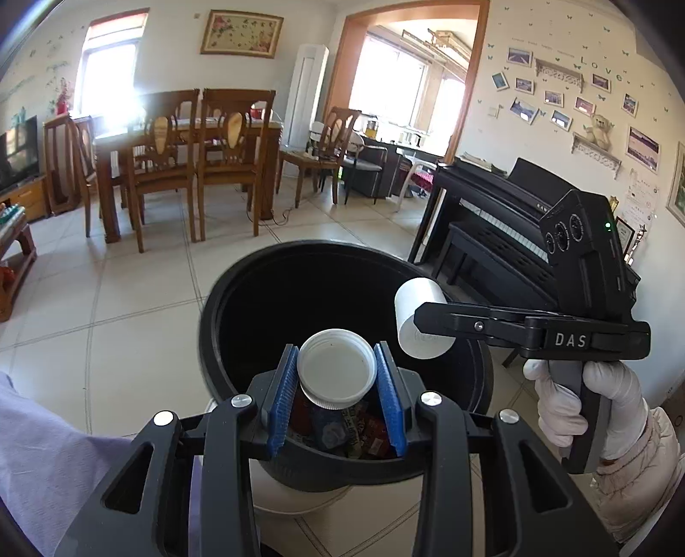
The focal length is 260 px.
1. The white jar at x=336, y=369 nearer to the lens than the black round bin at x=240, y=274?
yes
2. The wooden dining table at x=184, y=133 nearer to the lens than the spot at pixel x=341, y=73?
yes
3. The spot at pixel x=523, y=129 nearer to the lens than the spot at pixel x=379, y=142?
yes
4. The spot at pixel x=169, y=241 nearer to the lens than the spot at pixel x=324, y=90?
yes
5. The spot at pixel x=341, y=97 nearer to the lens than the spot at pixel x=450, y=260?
no
